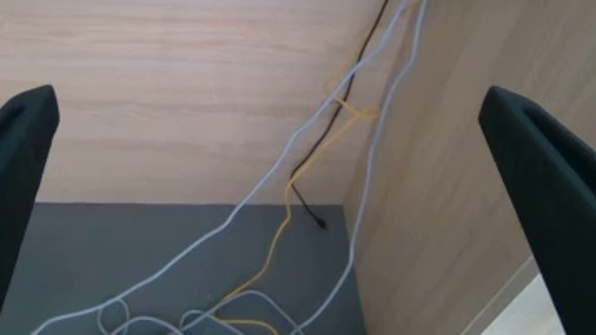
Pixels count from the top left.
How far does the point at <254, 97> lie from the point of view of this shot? 107.7 centimetres.
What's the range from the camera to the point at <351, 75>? Looks like 104.5 centimetres.
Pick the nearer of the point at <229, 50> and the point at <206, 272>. Going with the point at <229, 50>.
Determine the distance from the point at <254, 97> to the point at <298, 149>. Around 17.5 centimetres.
